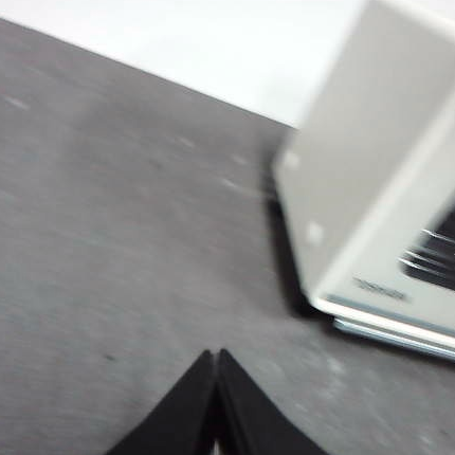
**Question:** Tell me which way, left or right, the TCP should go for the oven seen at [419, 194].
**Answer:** Right, no doubt.

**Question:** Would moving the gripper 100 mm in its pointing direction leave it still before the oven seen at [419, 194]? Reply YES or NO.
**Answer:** YES

